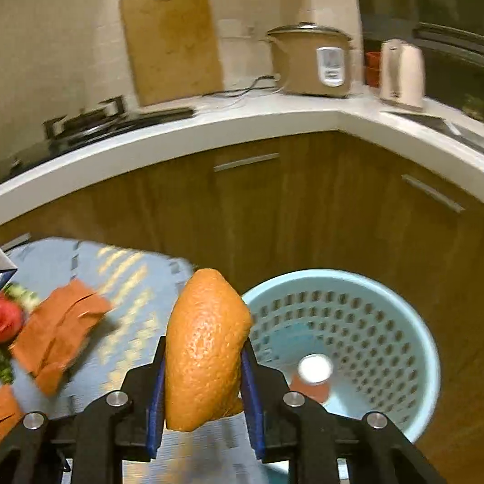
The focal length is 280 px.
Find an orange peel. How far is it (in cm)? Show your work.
Location: (204, 348)
Edge pixels: (165, 347), (241, 354)
Size in the image = √((241 - 165)² + (354 - 347)²) = 76 px
Real size ≈ 2.8 cm
Depth = focal length × real size / size in the image = 280 × 2.8 / 76 = 10.3 cm
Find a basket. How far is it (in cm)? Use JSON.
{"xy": [365, 330], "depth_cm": 36.2}
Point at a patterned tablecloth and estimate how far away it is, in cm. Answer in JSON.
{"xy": [126, 297], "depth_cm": 28.7}
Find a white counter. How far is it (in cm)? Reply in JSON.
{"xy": [252, 126], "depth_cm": 45.8}
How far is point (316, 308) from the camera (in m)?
0.39
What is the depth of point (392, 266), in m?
0.54
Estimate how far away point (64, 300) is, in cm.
23.9
